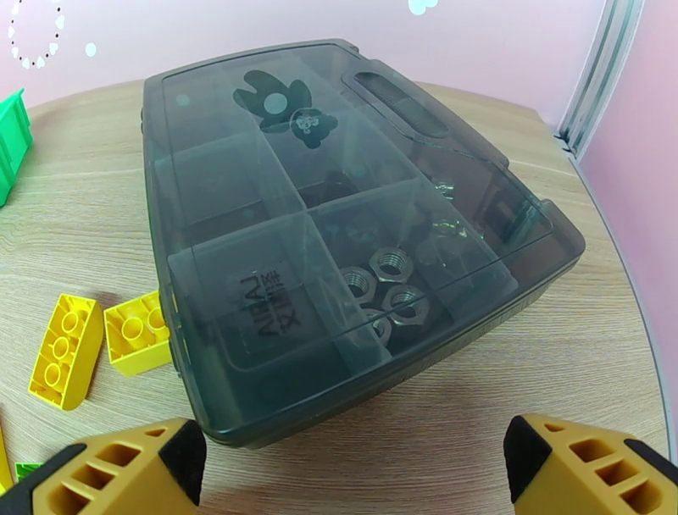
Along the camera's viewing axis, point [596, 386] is 0.171 meters out.
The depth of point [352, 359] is 0.113 meters.
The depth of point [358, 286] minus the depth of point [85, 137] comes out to -0.151 meters.
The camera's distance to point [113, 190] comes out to 0.234 meters.
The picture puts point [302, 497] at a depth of 0.131 meters.
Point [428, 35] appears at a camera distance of 0.336 meters.
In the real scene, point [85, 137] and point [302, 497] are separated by 0.391 meters, point to point.
